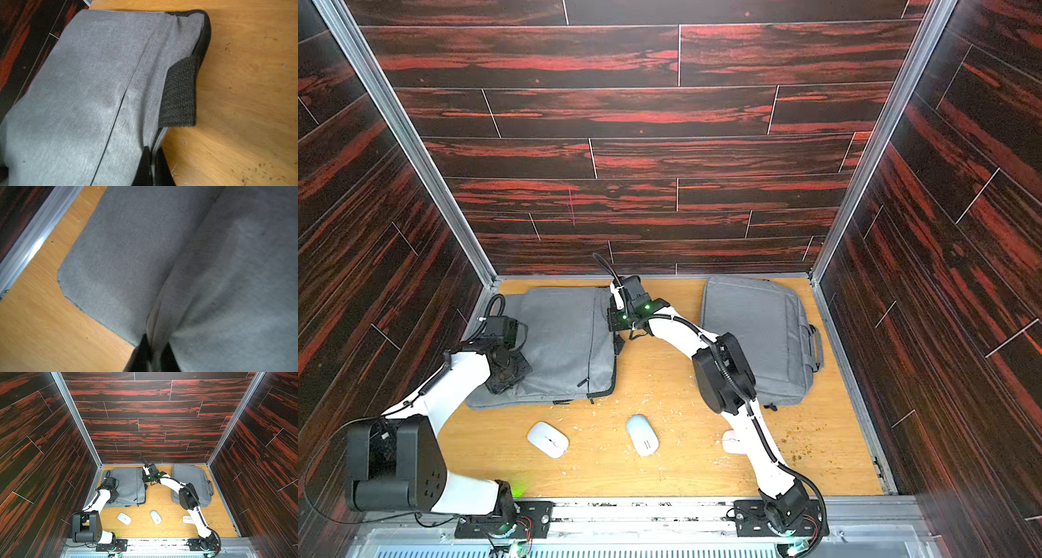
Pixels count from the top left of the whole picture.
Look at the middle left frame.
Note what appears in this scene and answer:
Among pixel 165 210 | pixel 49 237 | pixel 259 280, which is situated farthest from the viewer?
pixel 49 237

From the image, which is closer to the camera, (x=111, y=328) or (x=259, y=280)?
(x=259, y=280)

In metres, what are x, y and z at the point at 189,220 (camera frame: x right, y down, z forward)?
(0.041, -0.056, 0.108)

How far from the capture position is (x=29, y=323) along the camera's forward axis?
175 mm

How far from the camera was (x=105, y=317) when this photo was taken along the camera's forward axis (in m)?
0.12

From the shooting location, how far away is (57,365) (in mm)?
181

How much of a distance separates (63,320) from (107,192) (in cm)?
19.2

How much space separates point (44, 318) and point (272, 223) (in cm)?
30.4

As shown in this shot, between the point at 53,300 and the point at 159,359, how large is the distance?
0.634 ft

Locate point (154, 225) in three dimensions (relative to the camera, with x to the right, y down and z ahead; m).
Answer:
(0.005, -0.052, 0.110)

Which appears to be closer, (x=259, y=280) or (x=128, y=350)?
(x=259, y=280)

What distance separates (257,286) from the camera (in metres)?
0.07

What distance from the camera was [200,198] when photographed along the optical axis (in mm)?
106

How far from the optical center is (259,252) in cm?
7.4

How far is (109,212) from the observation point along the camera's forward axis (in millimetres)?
113

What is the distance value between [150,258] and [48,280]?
0.17m

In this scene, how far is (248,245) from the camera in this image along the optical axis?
75mm
